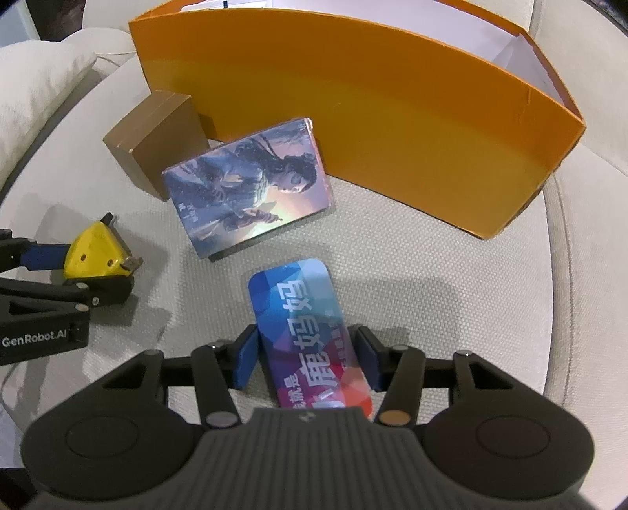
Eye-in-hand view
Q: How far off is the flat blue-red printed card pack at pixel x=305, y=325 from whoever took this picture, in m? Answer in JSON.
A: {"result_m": 0.130}
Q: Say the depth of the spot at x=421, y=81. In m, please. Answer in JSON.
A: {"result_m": 0.113}
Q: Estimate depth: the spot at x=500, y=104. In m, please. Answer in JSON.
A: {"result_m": 0.101}
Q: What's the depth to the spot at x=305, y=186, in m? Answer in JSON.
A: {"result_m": 0.166}
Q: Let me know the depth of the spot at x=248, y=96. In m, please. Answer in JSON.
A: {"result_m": 0.165}
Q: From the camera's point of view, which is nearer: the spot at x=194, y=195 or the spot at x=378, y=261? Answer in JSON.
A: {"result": "spot at x=194, y=195"}
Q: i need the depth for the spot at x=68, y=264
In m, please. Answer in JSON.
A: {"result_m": 0.152}
